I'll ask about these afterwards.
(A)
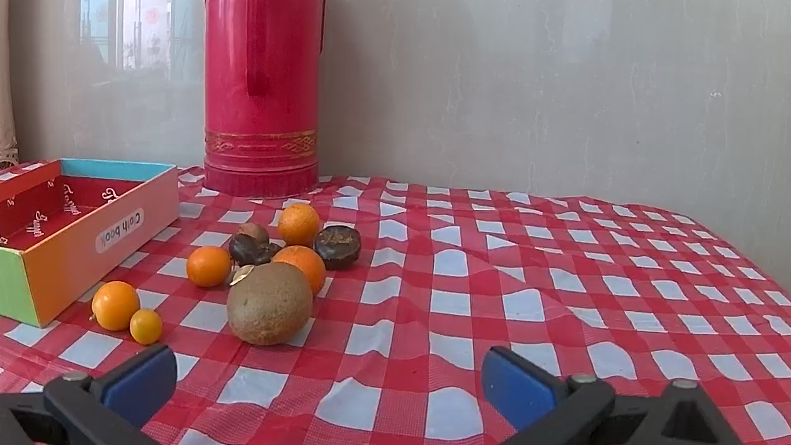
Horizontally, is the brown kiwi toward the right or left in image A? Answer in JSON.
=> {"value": "left"}
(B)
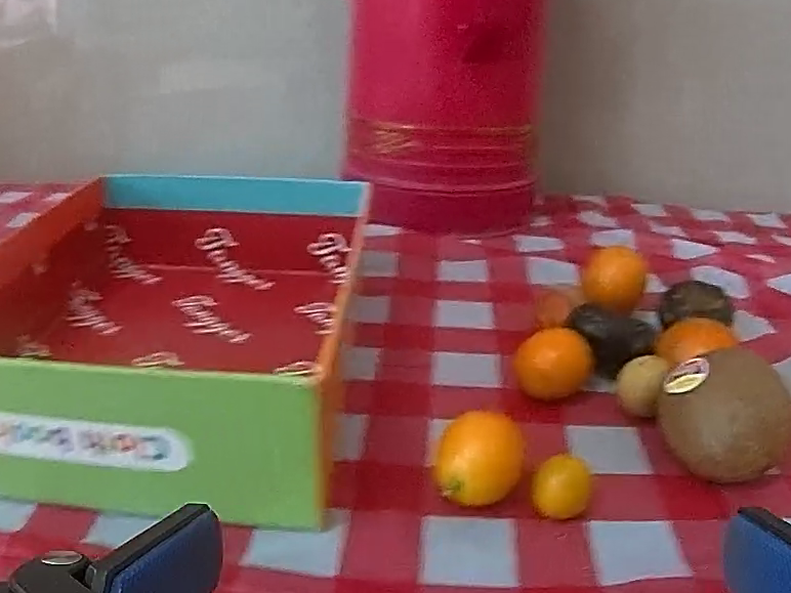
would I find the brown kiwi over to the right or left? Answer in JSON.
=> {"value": "right"}
